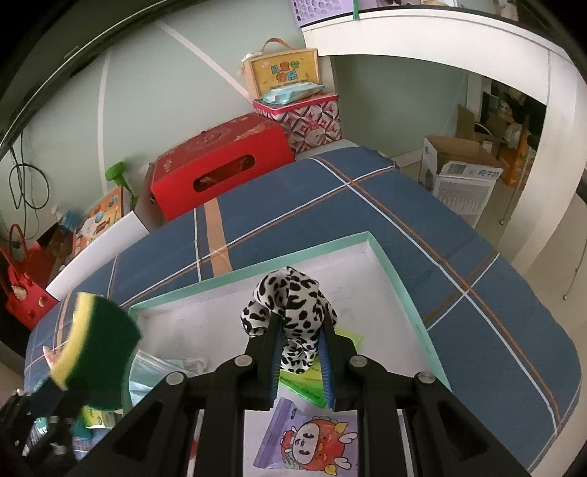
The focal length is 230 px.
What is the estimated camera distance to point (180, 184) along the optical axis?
426 millimetres

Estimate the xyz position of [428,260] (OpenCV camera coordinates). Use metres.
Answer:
(0.138, 0.001, 0.209)

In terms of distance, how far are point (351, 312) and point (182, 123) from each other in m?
0.70

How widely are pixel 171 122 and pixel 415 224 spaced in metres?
0.70

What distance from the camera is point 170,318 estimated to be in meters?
0.23

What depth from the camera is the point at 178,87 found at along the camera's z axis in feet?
1.47

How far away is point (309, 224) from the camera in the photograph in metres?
0.28

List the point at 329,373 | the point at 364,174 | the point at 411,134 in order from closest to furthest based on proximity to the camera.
the point at 329,373, the point at 364,174, the point at 411,134

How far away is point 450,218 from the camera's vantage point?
239mm

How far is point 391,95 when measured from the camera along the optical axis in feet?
2.43

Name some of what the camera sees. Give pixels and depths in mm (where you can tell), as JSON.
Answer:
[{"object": "white arch", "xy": [477, 44]}, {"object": "red box", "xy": [220, 165], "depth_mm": 446}, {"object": "purple packet", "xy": [312, 440], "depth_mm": 117}, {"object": "green wall", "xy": [147, 92], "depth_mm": 405}]

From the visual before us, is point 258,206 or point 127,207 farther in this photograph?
point 127,207

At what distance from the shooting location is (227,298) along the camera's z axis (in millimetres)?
231

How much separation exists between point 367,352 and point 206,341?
156mm

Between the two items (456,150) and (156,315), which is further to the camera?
(456,150)

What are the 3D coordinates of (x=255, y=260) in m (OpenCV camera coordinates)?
(-0.049, 0.002, 0.261)

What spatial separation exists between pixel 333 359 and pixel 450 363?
0.14m

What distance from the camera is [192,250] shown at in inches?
11.82
